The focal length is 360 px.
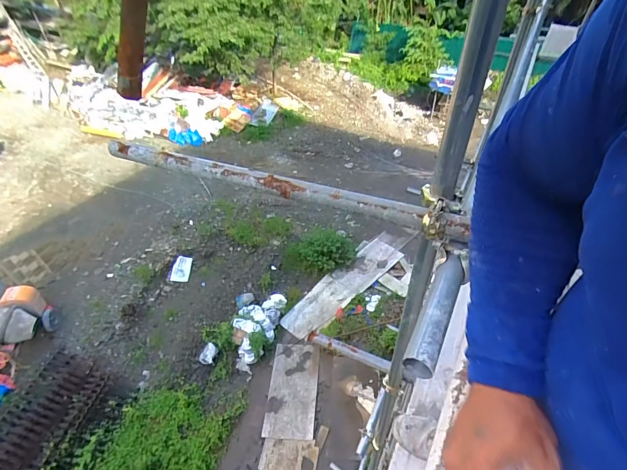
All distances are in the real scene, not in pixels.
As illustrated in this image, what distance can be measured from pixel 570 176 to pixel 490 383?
0.21 metres

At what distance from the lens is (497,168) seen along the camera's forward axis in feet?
1.21

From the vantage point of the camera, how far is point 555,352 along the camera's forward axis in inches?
12.69

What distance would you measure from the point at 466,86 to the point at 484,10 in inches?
4.22

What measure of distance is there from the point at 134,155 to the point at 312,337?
1002mm

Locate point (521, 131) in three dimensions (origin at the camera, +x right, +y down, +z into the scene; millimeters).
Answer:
(194, -97, 339)

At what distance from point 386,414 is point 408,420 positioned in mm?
743

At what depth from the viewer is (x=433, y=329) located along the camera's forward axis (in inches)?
22.64

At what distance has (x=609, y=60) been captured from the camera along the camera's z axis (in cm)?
26.6

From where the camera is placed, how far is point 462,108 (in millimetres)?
612

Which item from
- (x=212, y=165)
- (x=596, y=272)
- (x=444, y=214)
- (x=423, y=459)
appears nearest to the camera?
(x=596, y=272)

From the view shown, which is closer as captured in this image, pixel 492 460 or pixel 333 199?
pixel 492 460

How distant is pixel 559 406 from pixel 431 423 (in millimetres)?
992

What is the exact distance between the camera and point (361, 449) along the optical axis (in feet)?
6.09

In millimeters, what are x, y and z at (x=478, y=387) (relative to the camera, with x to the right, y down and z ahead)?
(163, 150, 358)

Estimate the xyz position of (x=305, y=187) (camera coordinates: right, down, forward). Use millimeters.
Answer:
(-17, -105, 805)

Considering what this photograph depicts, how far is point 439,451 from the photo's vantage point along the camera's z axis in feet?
1.47

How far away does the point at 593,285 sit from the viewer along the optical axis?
0.25m

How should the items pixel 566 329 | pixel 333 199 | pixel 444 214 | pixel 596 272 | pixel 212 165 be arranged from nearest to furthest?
pixel 596 272
pixel 566 329
pixel 444 214
pixel 333 199
pixel 212 165

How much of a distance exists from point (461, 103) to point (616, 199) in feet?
1.44

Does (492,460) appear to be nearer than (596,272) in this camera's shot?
No

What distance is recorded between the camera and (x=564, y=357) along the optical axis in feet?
1.01
